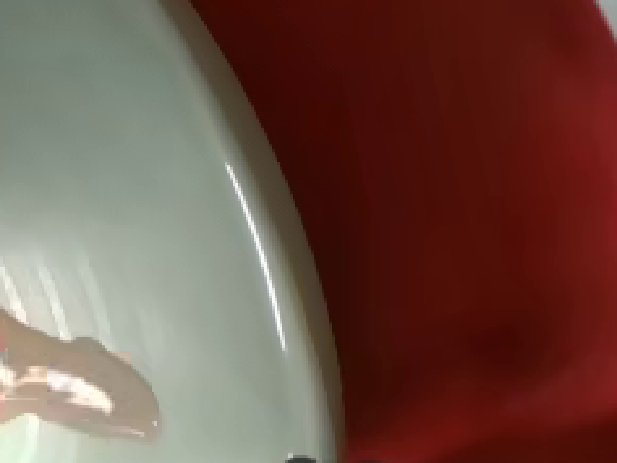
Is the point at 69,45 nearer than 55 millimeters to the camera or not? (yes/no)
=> No
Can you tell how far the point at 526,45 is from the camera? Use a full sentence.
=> From the lens, the point at 526,45 is about 86 millimeters away.
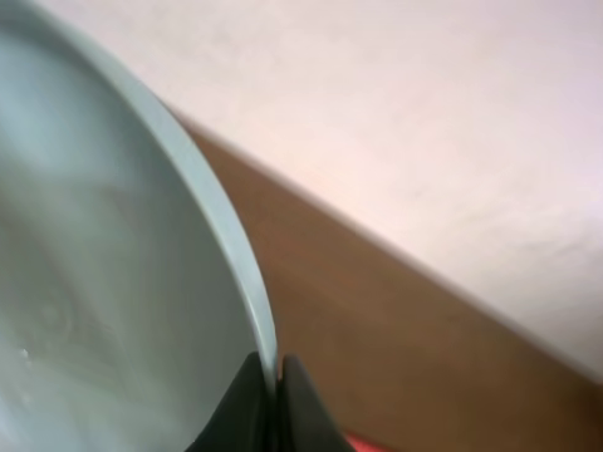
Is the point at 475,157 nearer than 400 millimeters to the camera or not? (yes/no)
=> No
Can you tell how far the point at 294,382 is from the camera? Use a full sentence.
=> From the lens, the point at 294,382 is about 76 millimeters away.
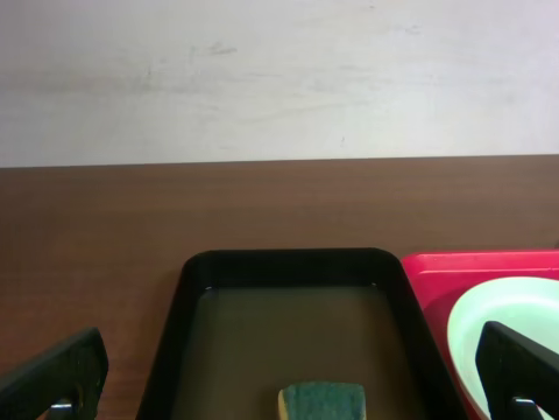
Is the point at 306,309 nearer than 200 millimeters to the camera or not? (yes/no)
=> No
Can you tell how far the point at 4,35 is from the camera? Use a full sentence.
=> From the lens, the point at 4,35 is about 544 millimeters away.
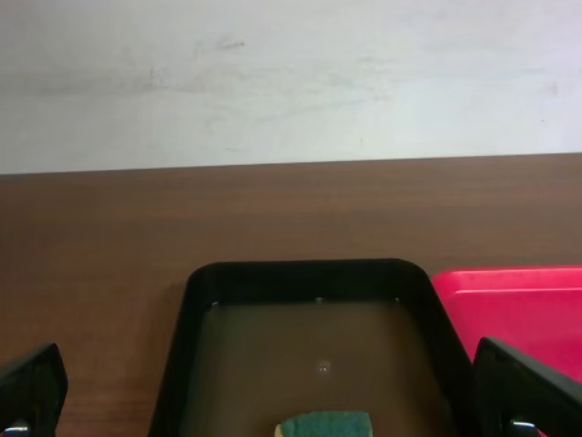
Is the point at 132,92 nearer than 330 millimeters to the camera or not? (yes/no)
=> No
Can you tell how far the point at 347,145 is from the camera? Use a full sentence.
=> From the lens, the point at 347,145 is about 638 millimeters away.
